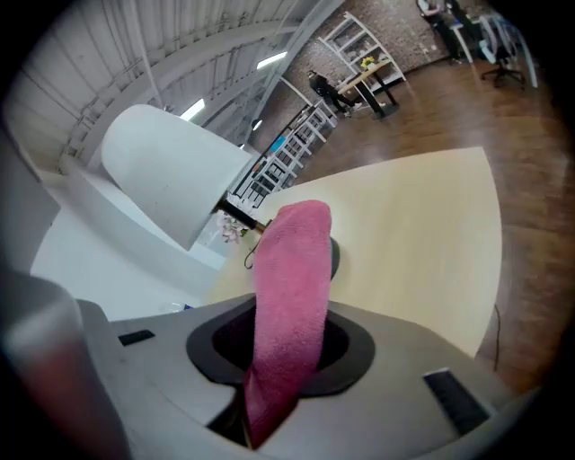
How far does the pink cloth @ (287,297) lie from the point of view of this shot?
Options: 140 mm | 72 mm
72 mm
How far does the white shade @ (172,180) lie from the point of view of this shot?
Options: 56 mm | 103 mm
103 mm
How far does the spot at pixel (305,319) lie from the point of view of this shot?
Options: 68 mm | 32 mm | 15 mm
68 mm
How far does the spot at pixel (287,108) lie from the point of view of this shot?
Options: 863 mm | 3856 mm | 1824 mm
3856 mm
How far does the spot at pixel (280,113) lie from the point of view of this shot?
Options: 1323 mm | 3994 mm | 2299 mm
3994 mm
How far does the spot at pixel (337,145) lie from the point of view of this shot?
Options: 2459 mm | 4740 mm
2459 mm
